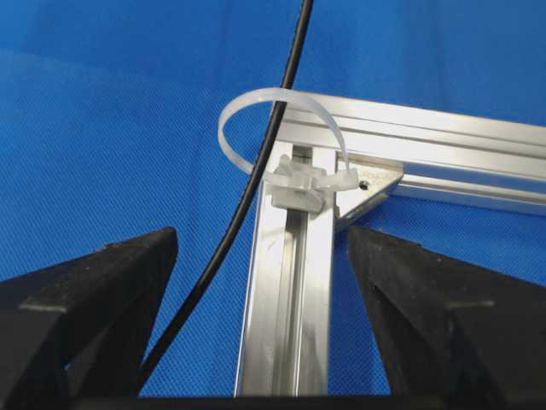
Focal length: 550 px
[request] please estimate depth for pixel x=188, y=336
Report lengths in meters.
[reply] approx. 0.206 meters
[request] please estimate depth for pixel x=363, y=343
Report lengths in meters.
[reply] approx. 0.213 meters
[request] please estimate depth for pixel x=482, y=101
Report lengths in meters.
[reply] approx. 0.273 meters
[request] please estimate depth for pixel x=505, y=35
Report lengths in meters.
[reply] approx. 0.295 meters
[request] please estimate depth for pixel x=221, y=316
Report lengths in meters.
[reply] approx. 0.211 meters
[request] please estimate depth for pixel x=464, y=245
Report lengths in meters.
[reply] approx. 0.237 meters
